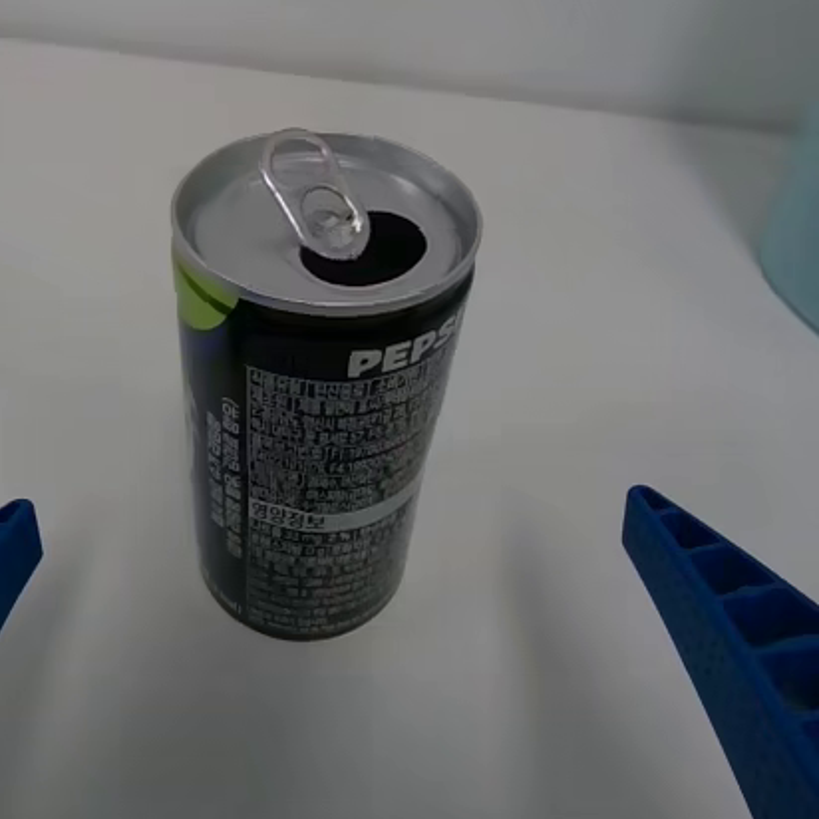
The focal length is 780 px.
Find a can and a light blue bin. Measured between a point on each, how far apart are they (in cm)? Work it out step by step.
Can: pixel (321, 325), depth: about 11.5 cm
Light blue bin: pixel (790, 245), depth: about 29.2 cm
Offset in the image plane: about 17.4 cm
Depth offset = 29.2 - 11.5 = 17.7 cm
Distance = sqrt(offset in the image plane^2 + depth offset^2) = sqrt(17.4^2 + 17.7^2) = 24.8 cm
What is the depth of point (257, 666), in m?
0.173
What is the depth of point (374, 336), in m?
0.118
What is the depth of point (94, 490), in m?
0.207
